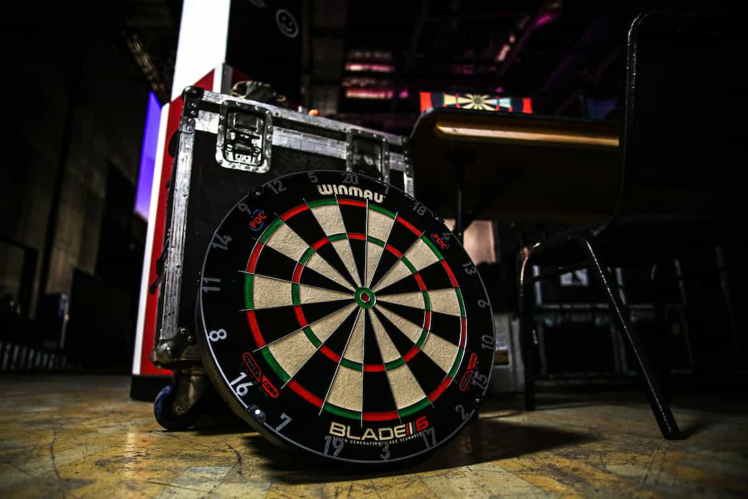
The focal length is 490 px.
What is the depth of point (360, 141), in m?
0.953
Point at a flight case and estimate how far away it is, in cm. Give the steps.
Position in the image: (216, 186)
Endpoints: (159, 422), (297, 113)
Size in pixels = √((297 - 159)² + (422 - 113)²) = 338 px
Real size ≈ 57.8 cm
Distance = focal length × real size / size in pixels = 490 × 57.8 / 338 = 83.8 cm
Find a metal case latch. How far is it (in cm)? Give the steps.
Position in the image: (244, 137)
Endpoints: (239, 102), (249, 171)
Size in pixels = √((249 - 239)² + (171 - 102)²) = 70 px
Real size ≈ 12.0 cm
Distance = focal length × real size / size in pixels = 490 × 12.0 / 70 = 84.0 cm
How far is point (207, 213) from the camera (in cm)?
82.9
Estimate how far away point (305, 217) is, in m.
0.624
